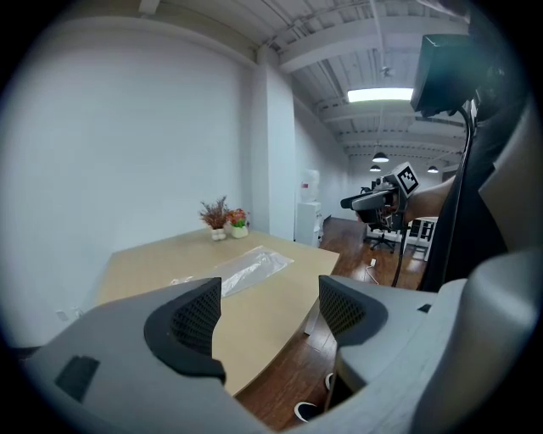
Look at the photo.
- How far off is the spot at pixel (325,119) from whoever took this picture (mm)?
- 2620 mm.
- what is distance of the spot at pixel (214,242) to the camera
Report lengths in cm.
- 80.5 cm.
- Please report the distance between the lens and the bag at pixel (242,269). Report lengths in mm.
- 530 mm.
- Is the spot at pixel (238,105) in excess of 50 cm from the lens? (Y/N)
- Y.
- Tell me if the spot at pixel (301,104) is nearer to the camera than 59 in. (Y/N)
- N.
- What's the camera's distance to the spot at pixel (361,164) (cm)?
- 446.8 cm.
